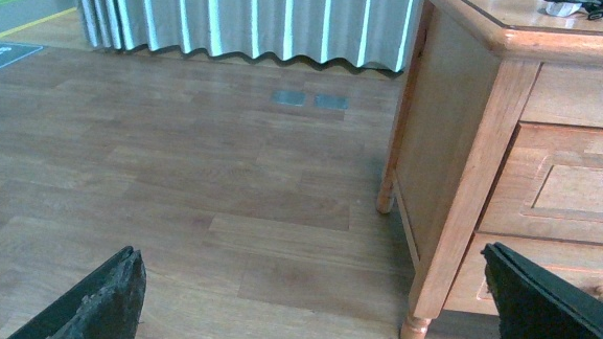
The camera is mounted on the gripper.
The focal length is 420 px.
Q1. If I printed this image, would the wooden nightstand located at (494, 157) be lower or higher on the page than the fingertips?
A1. higher

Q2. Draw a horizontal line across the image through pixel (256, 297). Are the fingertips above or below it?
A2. above

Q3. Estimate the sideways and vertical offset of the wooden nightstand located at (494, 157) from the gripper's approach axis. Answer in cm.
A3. right 24.2 / down 14.1

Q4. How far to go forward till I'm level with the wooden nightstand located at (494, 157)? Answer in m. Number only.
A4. 0.331

